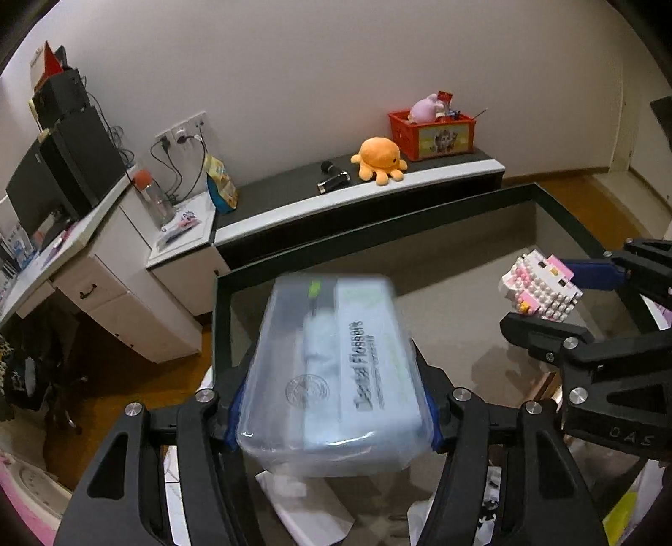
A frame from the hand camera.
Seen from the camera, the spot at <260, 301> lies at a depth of 17.7 centimetres.
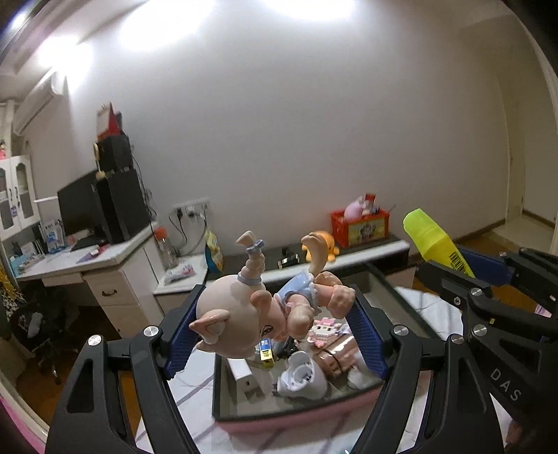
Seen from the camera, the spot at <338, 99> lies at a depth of 112.5 centimetres.
